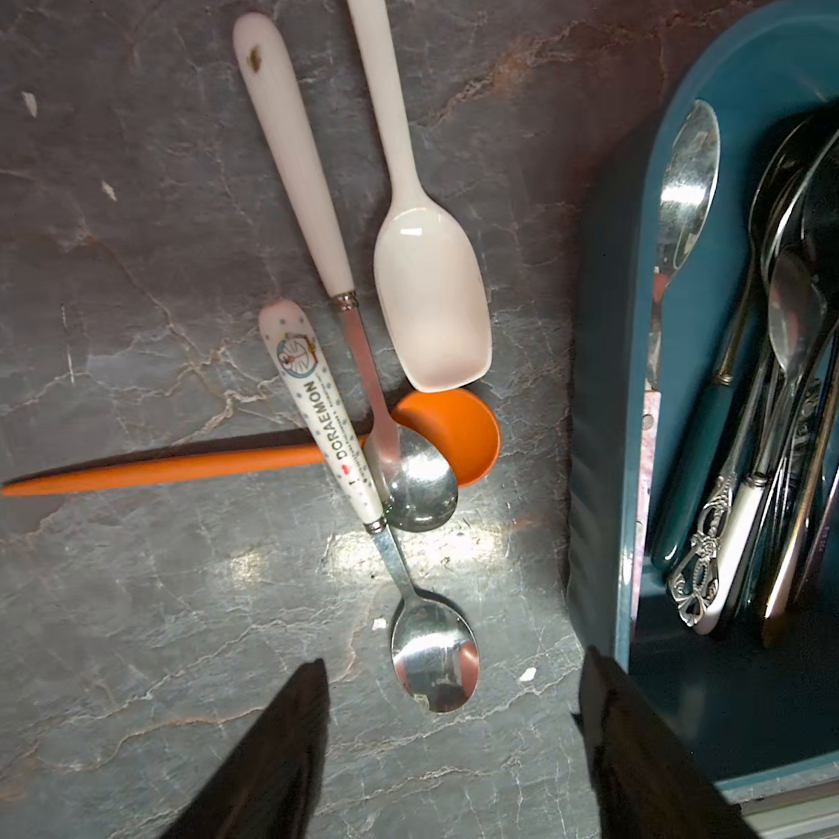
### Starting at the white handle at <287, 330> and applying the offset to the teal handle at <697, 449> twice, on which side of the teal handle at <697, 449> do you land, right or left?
right

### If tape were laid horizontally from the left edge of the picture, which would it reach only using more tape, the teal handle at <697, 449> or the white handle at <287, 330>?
the teal handle

